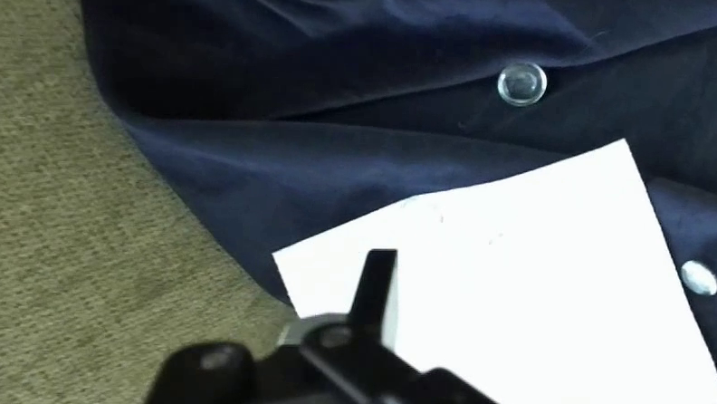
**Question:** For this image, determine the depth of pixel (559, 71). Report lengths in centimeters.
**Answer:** The camera is 29.2 centimeters from pixel (559, 71).

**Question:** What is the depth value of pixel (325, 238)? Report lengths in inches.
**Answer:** Close to 12.7 inches.

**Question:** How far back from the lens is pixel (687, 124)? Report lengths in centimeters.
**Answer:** 28.5 centimeters from the camera.

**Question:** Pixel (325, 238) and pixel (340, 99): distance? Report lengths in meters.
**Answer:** It comes to 0.066 meters.

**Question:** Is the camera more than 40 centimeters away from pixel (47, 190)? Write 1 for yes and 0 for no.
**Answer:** 0

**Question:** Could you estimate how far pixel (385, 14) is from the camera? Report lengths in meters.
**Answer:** 0.310 meters.

